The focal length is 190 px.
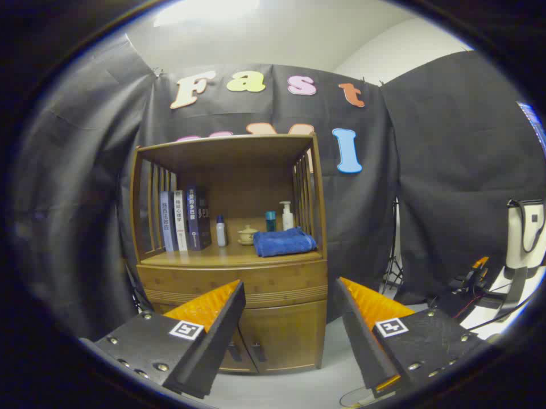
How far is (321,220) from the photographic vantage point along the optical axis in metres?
0.45

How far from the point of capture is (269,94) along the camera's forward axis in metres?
0.94

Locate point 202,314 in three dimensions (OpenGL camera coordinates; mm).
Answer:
(-44, -73, -85)

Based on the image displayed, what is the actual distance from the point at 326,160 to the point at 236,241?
0.64 m

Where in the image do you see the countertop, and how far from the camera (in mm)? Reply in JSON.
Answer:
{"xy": [219, 258], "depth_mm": 497}

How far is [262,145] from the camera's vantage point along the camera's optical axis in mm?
547

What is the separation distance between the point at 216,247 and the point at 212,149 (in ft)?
1.31

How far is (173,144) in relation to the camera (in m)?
0.47

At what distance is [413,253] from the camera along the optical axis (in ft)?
2.80

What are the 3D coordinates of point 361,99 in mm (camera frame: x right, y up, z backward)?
(585, 851, -990)

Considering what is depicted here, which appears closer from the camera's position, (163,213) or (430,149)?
(163,213)

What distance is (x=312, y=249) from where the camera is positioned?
49.9 centimetres

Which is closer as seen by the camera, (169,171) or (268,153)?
(268,153)

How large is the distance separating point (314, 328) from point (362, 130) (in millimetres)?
1157

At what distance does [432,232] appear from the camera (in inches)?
28.48

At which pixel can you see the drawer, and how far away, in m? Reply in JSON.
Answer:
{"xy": [257, 279], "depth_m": 0.421}

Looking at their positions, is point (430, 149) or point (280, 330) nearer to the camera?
point (280, 330)

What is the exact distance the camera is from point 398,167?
0.95m

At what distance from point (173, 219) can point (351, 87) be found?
1.43 metres
